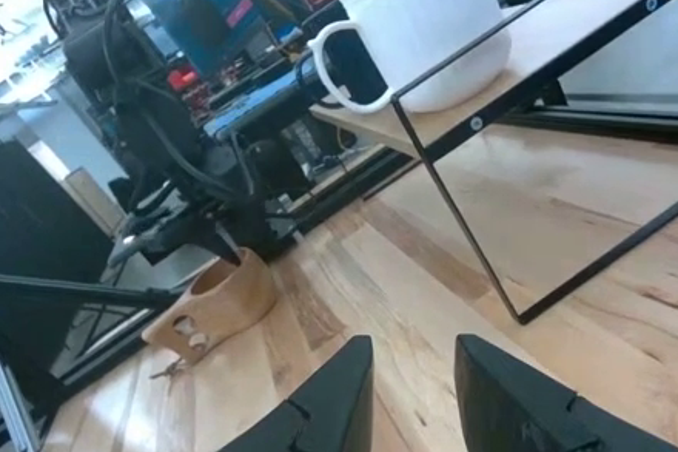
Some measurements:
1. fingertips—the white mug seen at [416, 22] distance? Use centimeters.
~23.8 cm
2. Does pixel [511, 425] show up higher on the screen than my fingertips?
no
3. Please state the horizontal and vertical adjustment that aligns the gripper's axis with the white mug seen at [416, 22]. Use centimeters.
1.9 cm to the right and 8.5 cm up
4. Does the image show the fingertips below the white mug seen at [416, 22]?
yes
